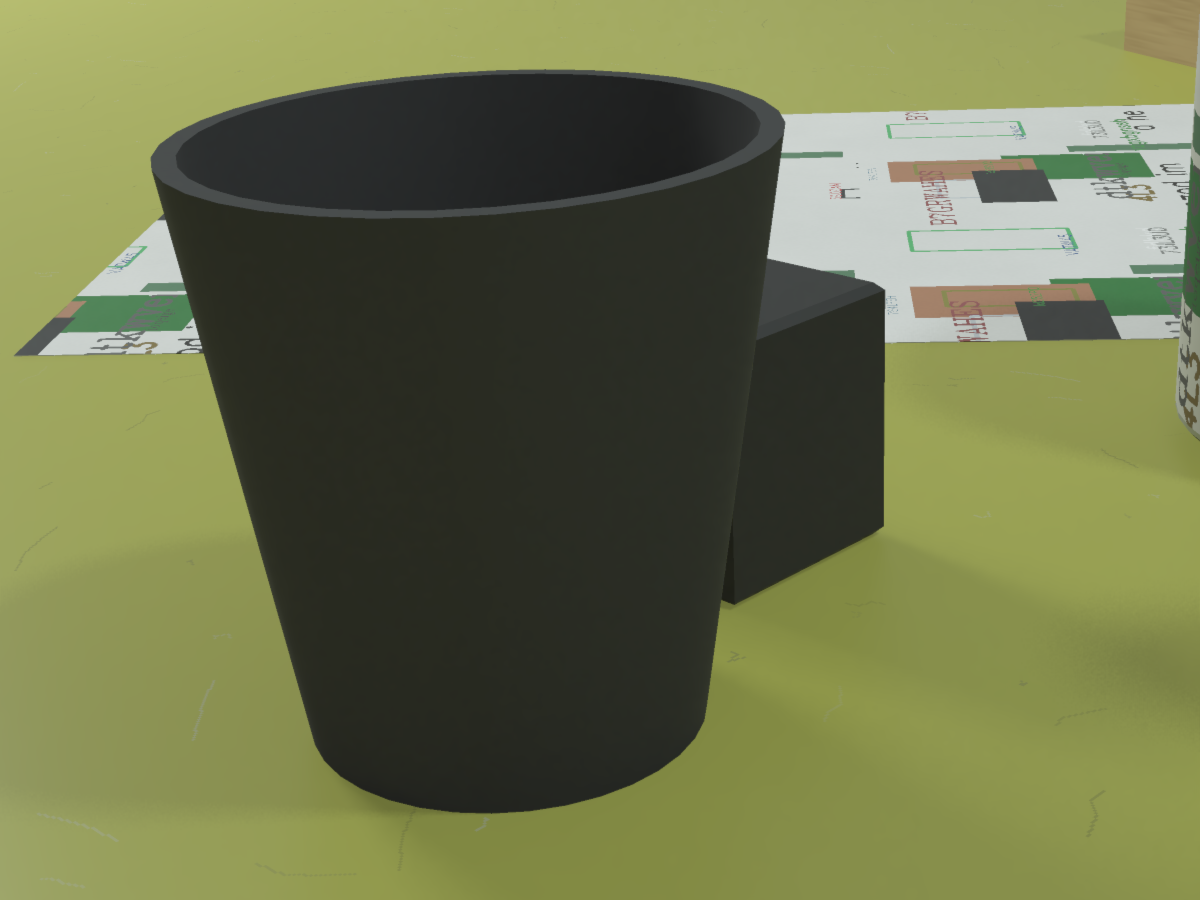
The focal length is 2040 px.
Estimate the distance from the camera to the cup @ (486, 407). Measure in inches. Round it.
9 inches

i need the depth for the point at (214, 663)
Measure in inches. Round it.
12 inches

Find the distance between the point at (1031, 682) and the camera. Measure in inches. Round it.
11 inches

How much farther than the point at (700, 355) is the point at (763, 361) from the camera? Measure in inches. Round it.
2 inches

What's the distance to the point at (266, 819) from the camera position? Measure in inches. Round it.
10 inches

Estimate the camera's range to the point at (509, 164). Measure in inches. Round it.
11 inches

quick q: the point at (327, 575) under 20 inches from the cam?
yep

